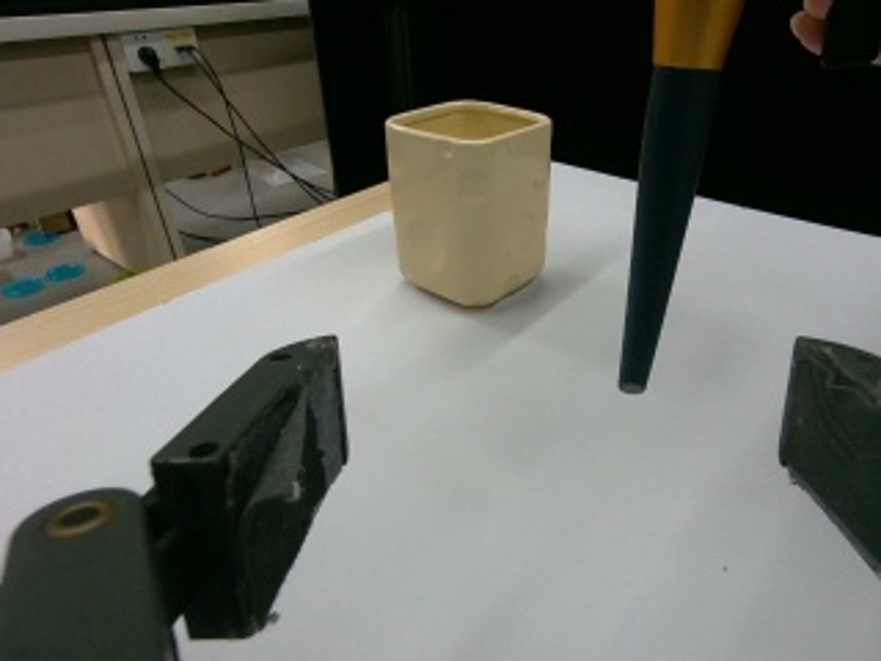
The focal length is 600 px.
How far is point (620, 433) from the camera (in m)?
0.30
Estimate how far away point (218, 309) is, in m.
0.38
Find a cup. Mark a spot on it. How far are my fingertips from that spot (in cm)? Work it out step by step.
Where the fingertips would meet: at (569, 370), depth ≈ 11.4 cm
Cup: at (469, 199), depth ≈ 34.4 cm
Forward = object depth - fingertip depth = 34.4 - 11.4 = 23.0 cm
Right of the fingertips ≈ -3.8 cm
Down from the fingertips ≈ -8.3 cm
Total distance = sqrt(forward^2 + right^2 + down^2) = sqrt(23.0^2 + (-3.8)^2 + (-8.3)^2) = 24.7 cm
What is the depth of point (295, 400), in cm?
8.2
